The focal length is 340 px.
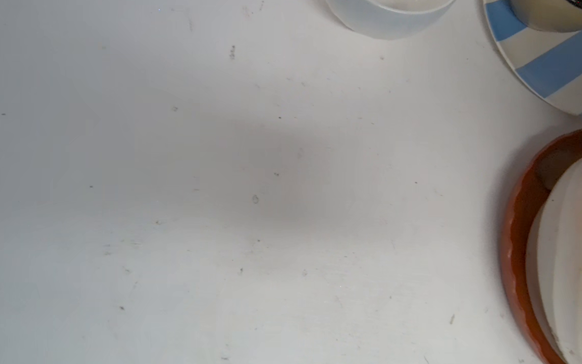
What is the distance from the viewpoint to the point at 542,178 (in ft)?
0.86

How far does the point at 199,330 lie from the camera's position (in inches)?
8.92

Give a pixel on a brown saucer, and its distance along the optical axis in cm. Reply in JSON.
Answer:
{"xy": [519, 236], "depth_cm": 24.5}

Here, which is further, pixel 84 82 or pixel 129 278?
pixel 84 82

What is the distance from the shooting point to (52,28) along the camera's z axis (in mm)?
274

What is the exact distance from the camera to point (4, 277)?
0.751ft

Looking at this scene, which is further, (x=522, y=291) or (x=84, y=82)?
(x=84, y=82)

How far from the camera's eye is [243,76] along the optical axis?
27.6 cm

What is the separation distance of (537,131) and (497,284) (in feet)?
0.46

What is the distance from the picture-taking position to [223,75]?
275 millimetres

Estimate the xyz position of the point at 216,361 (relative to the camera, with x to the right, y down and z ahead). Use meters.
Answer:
(-0.046, 0.108, 0.222)

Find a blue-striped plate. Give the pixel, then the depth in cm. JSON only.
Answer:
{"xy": [572, 66], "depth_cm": 30.5}

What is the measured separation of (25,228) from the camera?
237 mm

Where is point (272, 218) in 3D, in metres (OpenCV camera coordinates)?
(-0.011, 0.025, 0.249)

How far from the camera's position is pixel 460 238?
0.26 metres

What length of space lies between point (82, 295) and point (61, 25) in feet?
0.58

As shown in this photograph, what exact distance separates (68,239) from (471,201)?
288 millimetres

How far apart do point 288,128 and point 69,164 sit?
0.15m

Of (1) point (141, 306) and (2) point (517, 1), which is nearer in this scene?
(1) point (141, 306)
